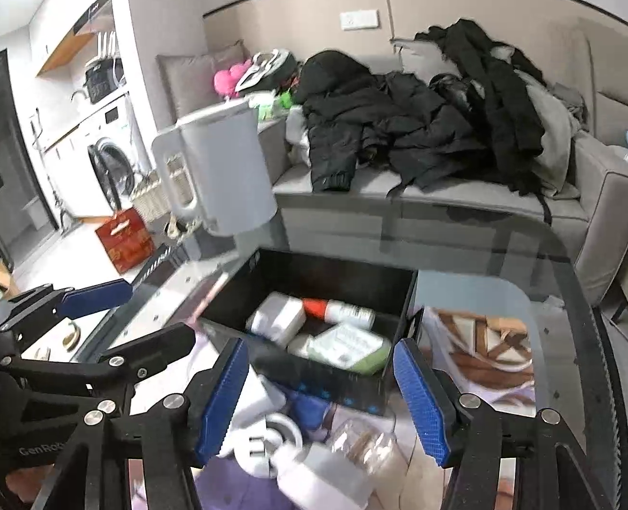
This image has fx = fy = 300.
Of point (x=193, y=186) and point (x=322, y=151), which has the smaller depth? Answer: point (x=193, y=186)
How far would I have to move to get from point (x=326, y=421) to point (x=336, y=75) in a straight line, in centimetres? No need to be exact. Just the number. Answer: 105
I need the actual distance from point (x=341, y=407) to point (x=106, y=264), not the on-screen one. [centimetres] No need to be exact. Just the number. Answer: 176
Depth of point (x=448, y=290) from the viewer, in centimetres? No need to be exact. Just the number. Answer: 32
